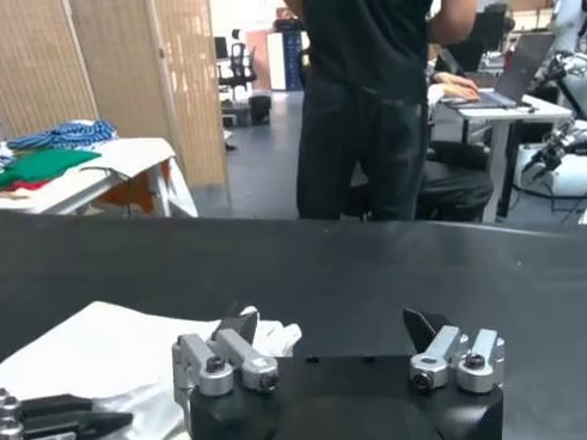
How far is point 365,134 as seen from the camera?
3.560 ft

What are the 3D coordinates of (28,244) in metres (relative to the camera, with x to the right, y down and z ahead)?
(-0.459, 0.043, 0.700)

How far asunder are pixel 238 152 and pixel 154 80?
190.9cm

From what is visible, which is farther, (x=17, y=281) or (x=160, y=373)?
(x=17, y=281)

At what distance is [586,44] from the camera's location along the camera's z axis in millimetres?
2265

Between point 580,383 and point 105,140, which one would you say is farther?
point 105,140

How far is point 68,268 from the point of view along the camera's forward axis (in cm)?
61.6

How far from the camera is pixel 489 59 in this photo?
314.7 cm

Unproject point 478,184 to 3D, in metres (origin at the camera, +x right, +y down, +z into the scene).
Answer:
(0.697, -0.133, 1.442)

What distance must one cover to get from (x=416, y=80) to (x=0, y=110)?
2.32 meters

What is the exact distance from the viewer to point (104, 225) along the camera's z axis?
0.74m

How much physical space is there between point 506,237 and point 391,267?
196 mm

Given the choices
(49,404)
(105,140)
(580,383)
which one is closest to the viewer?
(49,404)

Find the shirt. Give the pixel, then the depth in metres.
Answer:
[108,346], 0.431 metres

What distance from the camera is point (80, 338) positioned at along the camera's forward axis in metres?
0.44

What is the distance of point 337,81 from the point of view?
1040 mm

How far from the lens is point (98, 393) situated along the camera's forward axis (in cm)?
35.9

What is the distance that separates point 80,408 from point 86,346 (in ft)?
0.54
